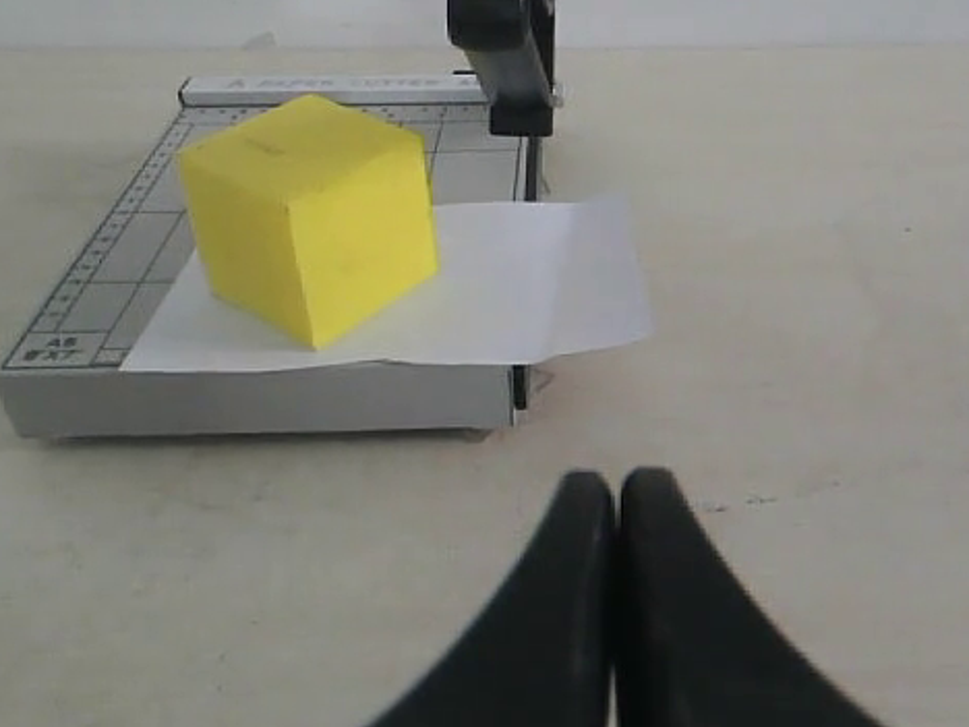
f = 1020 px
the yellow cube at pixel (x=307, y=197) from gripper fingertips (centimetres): 24.4
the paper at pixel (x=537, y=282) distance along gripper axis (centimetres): 27.0
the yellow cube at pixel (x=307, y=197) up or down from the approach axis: down
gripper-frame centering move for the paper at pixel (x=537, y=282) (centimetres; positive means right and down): (-2.8, 6.9)
